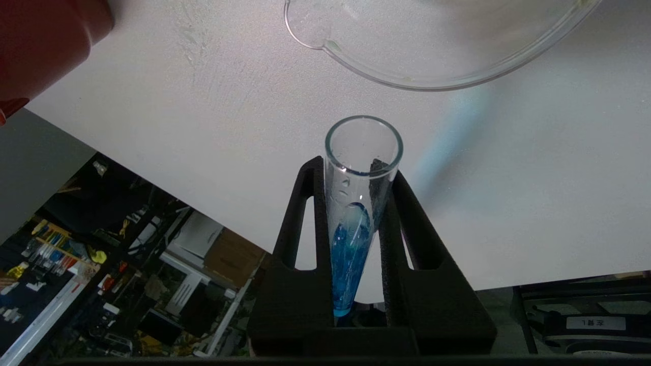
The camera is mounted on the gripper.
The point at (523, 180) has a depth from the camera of 0.179 metres.
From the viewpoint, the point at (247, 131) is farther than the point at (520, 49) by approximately 0.160 metres.
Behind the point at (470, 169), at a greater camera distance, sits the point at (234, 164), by 0.118 metres.
